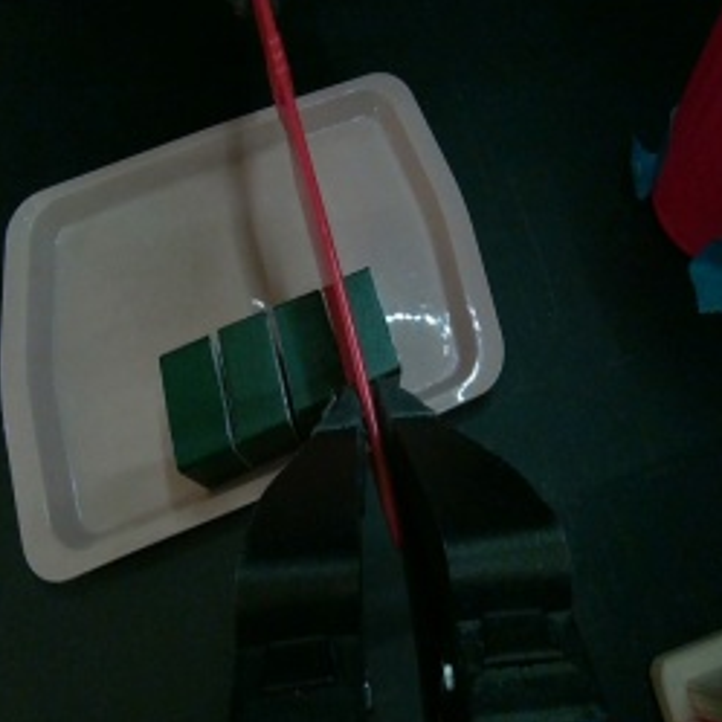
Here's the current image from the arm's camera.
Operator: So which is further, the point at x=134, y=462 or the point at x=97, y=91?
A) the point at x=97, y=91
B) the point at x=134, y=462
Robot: A
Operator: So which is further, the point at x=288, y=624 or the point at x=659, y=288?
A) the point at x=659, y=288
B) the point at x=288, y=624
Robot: A
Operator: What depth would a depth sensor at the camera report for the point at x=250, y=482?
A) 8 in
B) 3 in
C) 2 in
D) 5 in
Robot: A
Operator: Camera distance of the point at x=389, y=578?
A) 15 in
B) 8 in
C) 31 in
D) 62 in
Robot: B
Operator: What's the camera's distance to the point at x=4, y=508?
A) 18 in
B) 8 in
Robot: B
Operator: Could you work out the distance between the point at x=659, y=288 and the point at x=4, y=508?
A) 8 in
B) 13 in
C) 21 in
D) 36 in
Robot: B
